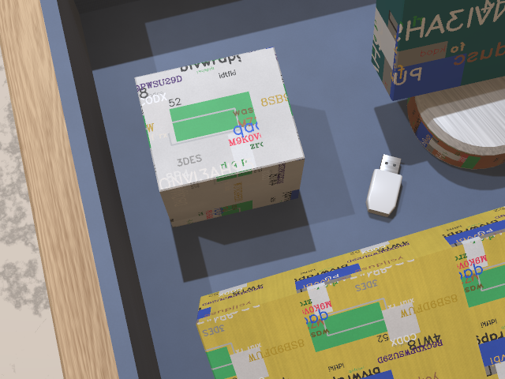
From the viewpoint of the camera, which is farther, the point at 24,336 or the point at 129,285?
the point at 24,336

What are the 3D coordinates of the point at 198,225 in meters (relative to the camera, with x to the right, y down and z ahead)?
(-0.035, 0.023, 0.529)

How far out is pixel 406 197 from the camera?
534 millimetres

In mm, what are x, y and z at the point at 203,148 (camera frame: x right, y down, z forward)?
(-27, -23, 460)

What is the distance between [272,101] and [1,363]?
820 mm

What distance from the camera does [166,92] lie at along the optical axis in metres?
0.47

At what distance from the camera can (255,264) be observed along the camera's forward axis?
0.52 metres

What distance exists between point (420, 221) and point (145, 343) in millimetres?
193

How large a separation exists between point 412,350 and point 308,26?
0.839ft

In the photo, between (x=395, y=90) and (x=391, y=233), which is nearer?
(x=395, y=90)

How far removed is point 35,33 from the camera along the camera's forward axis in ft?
1.88

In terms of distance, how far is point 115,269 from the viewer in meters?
0.40

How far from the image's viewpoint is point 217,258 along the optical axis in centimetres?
52.2

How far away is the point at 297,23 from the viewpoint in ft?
1.88

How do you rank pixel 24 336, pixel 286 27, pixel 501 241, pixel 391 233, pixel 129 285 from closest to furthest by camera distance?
pixel 501 241
pixel 129 285
pixel 391 233
pixel 286 27
pixel 24 336

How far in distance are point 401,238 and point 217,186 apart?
0.11 meters

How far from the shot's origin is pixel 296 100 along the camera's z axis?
555 millimetres
